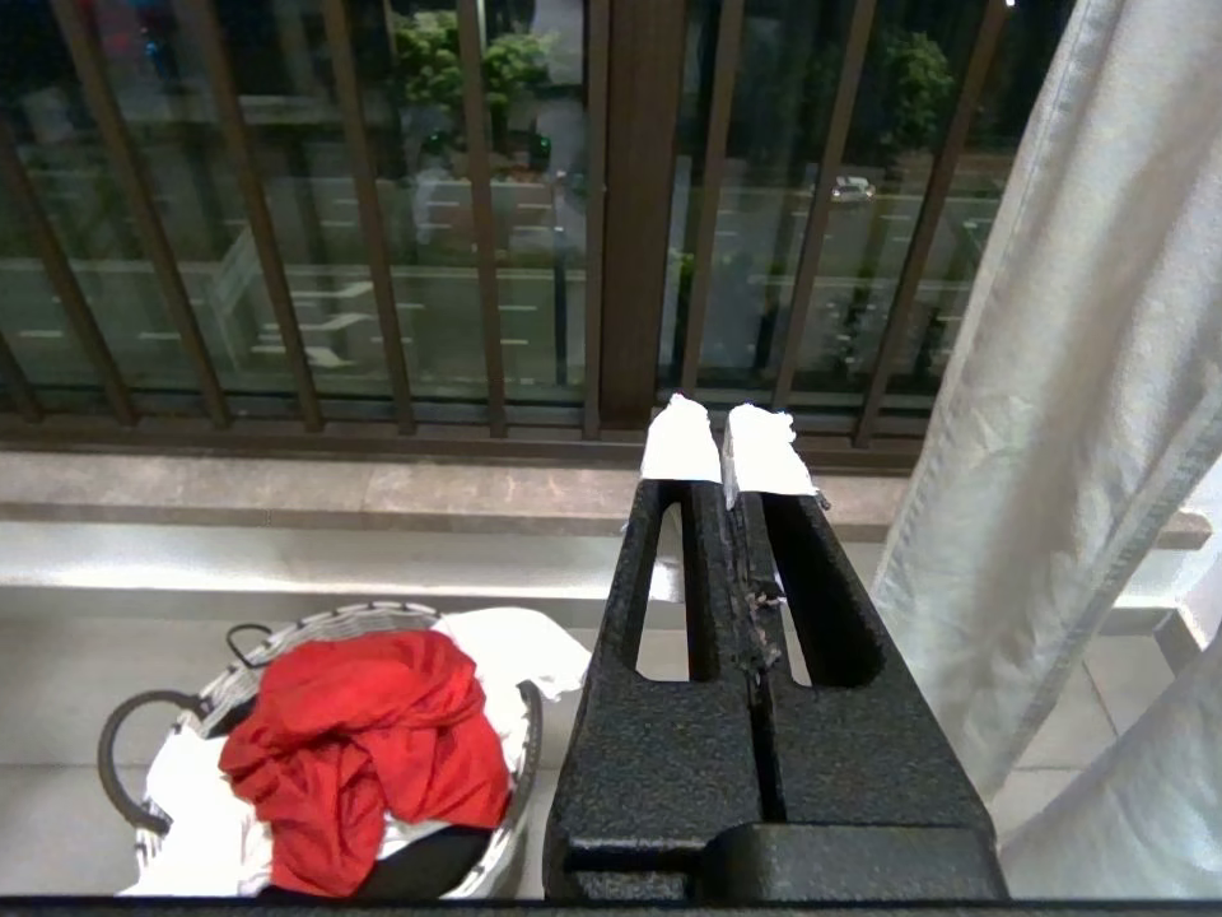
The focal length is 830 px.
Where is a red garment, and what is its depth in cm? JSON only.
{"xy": [363, 740], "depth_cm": 71.3}
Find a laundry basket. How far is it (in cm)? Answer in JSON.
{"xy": [199, 717], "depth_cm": 82.8}
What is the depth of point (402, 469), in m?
1.18
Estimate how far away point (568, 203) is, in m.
1.00
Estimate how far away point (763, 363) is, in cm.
116.1
